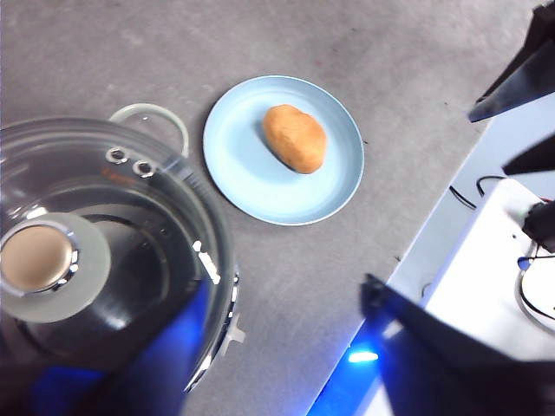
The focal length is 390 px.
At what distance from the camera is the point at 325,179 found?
50.0cm

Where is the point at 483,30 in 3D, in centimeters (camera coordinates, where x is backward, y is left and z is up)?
(-65.0, -32.8, 29.3)

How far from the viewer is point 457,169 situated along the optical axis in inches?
21.77

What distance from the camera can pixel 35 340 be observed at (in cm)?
33.5

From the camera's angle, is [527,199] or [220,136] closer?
[220,136]

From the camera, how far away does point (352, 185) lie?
0.494 metres

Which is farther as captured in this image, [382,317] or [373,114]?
[373,114]

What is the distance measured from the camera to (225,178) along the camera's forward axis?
46.9cm

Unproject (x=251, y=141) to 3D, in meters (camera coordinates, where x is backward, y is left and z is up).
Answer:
(-0.495, 0.040, 0.084)

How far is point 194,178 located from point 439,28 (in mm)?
513

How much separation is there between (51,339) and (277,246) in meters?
0.239

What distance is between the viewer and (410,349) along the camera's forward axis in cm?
7.5

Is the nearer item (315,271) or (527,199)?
(315,271)

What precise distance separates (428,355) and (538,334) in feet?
1.764

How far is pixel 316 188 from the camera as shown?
0.494m

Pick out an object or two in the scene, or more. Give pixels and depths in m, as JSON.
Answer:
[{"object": "plate", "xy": [252, 185], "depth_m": 0.476}, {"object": "lid", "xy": [131, 225], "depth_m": 0.388}]

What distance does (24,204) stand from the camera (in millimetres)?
326

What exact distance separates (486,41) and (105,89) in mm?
585
